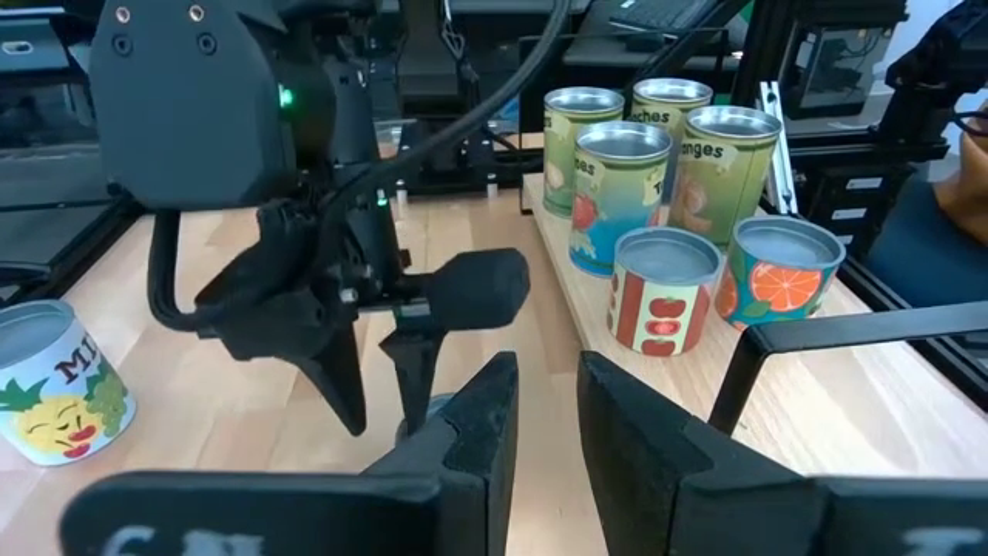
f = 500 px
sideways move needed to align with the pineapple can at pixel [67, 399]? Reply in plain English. About 10.6 in to the left, I think.
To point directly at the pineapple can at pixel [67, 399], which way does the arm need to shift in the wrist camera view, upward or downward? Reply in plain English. Shift down, then it points at the pineapple can at pixel [67, 399].
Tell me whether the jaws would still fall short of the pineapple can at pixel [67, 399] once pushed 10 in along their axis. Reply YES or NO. NO
